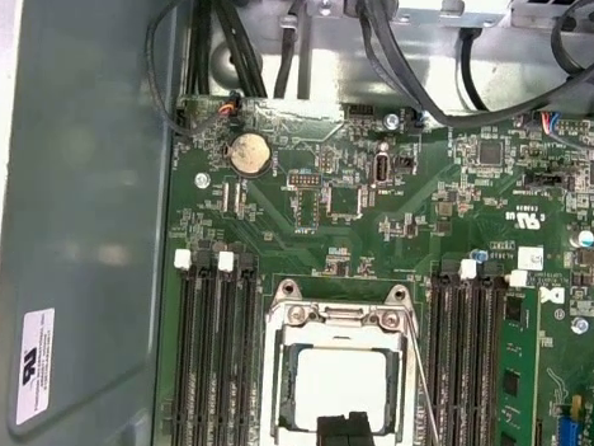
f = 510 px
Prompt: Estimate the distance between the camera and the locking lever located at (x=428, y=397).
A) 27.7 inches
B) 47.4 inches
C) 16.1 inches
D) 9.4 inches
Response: D

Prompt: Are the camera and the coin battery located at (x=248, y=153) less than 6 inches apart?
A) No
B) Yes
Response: A

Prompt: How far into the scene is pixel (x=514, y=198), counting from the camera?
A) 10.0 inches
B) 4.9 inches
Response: A

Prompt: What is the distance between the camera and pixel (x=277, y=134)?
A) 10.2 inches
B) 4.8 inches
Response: A

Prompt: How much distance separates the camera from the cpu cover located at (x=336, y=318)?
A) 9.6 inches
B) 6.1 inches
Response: A

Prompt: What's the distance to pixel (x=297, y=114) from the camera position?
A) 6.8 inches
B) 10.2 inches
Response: B

